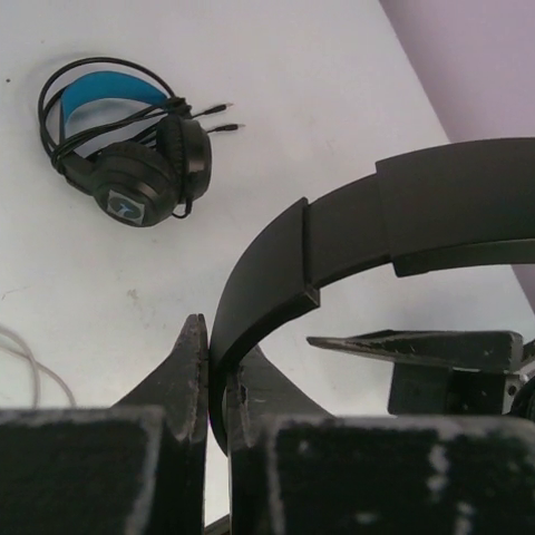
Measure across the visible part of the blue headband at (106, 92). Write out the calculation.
True size: about 11.0 cm
Edges: (60, 102), (149, 83)
Size in the image = sqrt((149 - 60)^2 + (102 - 83)^2) = 91 px
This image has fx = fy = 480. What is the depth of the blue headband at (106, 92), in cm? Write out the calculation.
Depth = focal length * true size / size in the image = 480 * 11.0 / 91 = 58.0 cm
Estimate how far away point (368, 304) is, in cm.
66.8
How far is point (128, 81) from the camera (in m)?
0.59
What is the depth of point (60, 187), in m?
0.56
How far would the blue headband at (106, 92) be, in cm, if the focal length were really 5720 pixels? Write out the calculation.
Depth = focal length * true size / size in the image = 5720 * 11.0 / 91 = 691.4 cm
